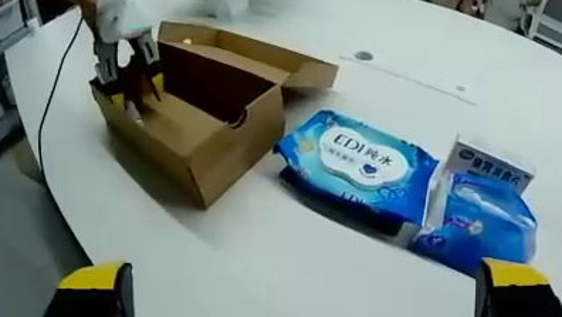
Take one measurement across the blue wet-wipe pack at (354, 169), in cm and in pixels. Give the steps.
Real size: about 17.8 cm
Edges: (282, 138), (426, 200)
Size in pixels = sqrt((426 - 282)^2 + (200 - 138)^2) = 157 px
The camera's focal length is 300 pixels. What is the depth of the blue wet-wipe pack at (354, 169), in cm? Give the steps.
Depth = focal length * real size / size in pixels = 300 * 17.8 / 157 = 34.0 cm
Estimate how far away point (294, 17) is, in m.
0.783
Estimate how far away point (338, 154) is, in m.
0.343
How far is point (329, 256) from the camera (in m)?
0.289
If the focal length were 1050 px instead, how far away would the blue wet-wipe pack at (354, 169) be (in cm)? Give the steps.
Depth = focal length * real size / size in pixels = 1050 * 17.8 / 157 = 119.0 cm
